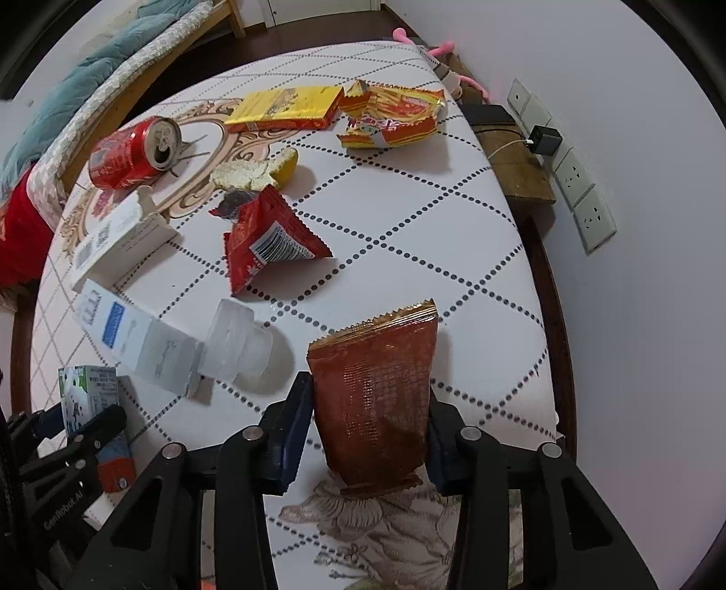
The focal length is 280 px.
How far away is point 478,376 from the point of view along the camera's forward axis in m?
0.13

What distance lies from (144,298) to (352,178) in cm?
17.4

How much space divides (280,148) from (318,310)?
0.14 m

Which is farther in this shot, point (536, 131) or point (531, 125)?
point (531, 125)

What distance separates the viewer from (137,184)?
19.4 centimetres

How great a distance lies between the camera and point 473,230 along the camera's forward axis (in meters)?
0.16

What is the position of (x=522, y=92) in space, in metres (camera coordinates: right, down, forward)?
(0.361, -0.481, 0.408)

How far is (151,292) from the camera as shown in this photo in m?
0.16

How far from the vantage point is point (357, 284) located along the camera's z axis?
0.498 feet

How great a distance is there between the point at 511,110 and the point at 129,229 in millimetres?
752

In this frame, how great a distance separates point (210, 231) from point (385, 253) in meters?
0.12

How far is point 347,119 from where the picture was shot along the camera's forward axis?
0.629 feet

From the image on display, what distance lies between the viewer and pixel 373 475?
97 mm

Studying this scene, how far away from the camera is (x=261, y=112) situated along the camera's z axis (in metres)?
0.19

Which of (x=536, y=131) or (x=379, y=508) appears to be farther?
(x=536, y=131)

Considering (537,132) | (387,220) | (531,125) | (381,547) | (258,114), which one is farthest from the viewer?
(531,125)

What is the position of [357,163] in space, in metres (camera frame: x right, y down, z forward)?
(-0.003, -0.100, 0.176)
